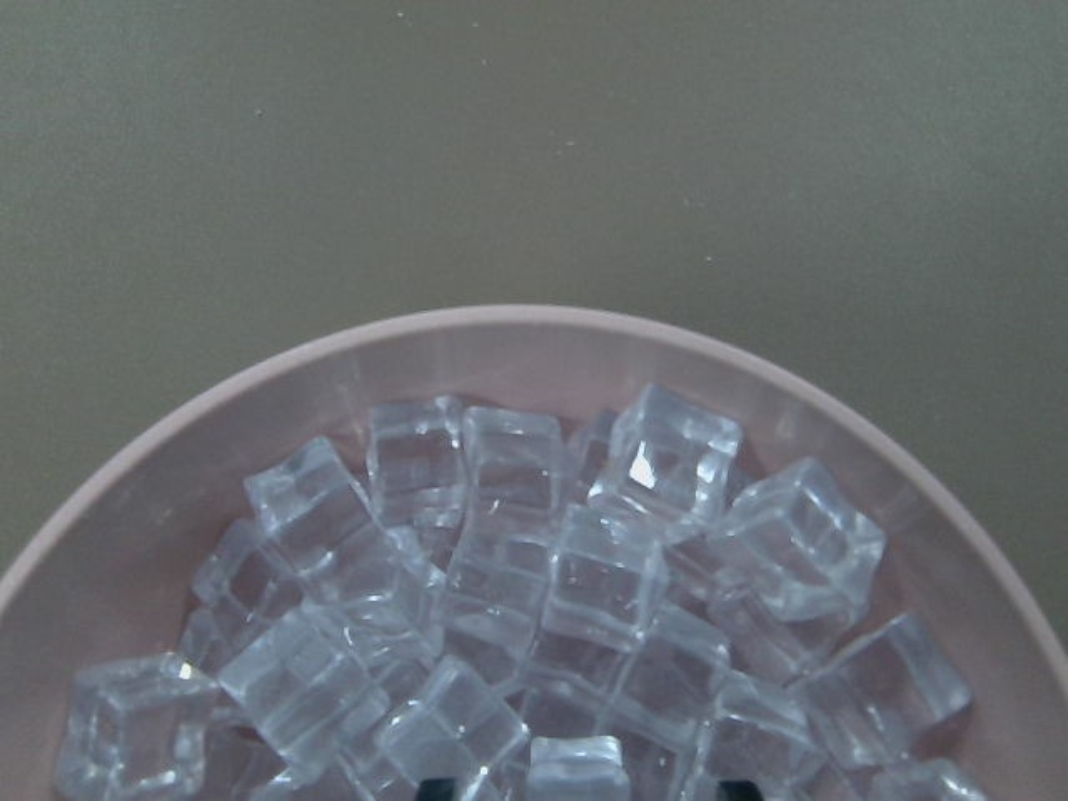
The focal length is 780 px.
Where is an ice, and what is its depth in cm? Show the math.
Position in the image: (139, 718)
Edge pixels: (69, 717), (202, 740)
Size in pixels = √((202 − 69)² + (740 − 717)²) = 135 px
Actual size ≈ 2.5 cm
Depth = focal length × actual size / size in pixels = 780 × 2.5 / 135 = 14.4 cm
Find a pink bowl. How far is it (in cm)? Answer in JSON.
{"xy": [94, 591], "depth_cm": 14.4}
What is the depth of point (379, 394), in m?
0.16
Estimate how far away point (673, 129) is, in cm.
25.7
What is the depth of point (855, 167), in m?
0.26
